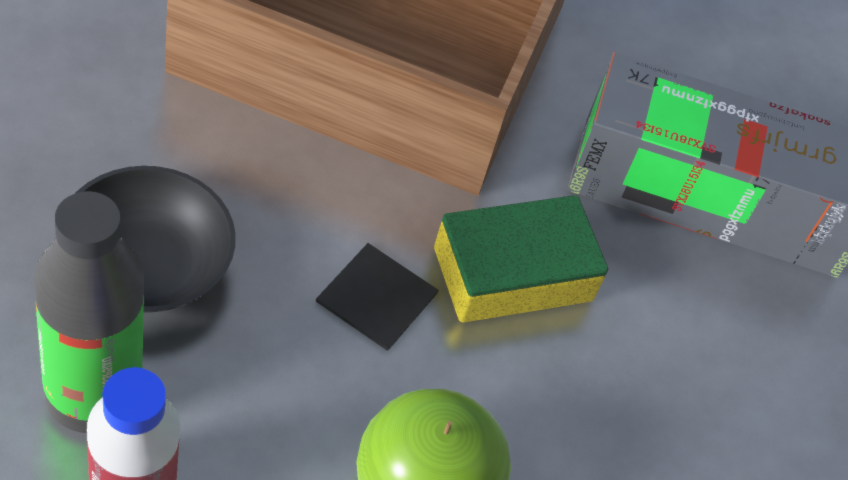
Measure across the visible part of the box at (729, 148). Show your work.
Real size ≈ 9.4 cm
Endpoints: (703, 234), (747, 95)
Size in the image = √((747 − 703)² + (234 − 95)²) = 146 px
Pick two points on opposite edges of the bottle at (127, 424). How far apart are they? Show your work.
Real size ≈ 4.5 cm
Endpoints: (87, 424), (179, 424)
Size in the image = 179 − 87 = 92 px
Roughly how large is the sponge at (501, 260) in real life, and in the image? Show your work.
Real size ≈ 9.6 cm
Endpoints: (442, 270), (598, 244)
Size in the image = √((598 − 442)² + (270 − 244)²) = 158 px
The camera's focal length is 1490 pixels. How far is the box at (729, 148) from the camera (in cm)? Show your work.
Distance from the camera = focal length × real size / size in the image = 1490 × 9.4 / 146 = 95.9 cm
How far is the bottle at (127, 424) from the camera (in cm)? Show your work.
Distance from the camera = focal length × real size / size in the image = 1490 × 4.5 / 92 = 72.9 cm
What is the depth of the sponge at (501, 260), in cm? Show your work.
Distance from the camera = focal length × real size / size in the image = 1490 × 9.6 / 158 = 90.5 cm
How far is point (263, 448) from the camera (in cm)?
83.3
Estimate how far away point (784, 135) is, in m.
0.939
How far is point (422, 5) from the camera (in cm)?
104.5
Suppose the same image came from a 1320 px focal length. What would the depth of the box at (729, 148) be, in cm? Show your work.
Distance from the camera = focal length × real size / size in the image = 1320 × 9.4 / 146 = 85.0 cm
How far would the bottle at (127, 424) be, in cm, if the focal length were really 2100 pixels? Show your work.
Distance from the camera = focal length × real size / size in the image = 2100 × 4.5 / 92 = 102.7 cm
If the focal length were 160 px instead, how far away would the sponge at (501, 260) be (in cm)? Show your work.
Distance from the camera = focal length × real size / size in the image = 160 × 9.6 / 158 = 9.7 cm
